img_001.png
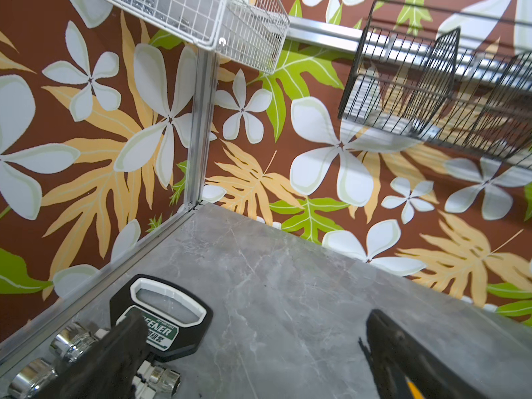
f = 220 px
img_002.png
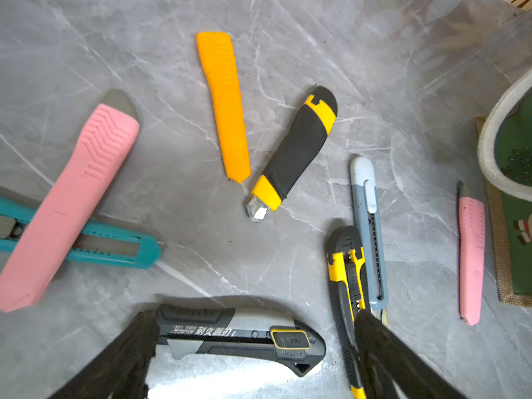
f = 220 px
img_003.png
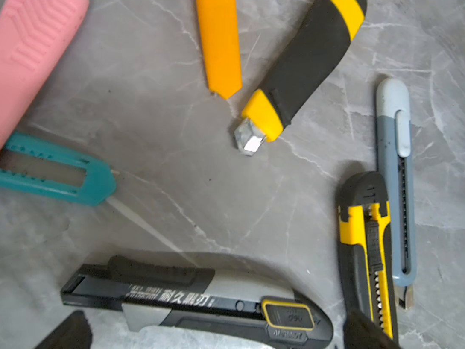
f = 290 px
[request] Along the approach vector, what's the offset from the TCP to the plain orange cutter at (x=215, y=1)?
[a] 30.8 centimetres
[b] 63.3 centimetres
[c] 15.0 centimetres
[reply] c
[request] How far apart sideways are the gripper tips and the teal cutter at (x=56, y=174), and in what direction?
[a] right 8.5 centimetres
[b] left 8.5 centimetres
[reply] b
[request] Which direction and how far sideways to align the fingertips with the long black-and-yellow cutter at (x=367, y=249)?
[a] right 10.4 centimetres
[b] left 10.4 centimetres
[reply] a
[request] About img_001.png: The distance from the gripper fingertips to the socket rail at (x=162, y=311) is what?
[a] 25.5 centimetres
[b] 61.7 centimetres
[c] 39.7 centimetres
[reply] a
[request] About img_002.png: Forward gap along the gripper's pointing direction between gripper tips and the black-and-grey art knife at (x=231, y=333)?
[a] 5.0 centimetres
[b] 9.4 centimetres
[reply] a
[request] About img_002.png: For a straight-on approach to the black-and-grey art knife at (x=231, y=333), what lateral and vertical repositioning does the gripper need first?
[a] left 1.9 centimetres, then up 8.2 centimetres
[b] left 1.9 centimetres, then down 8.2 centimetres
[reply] b
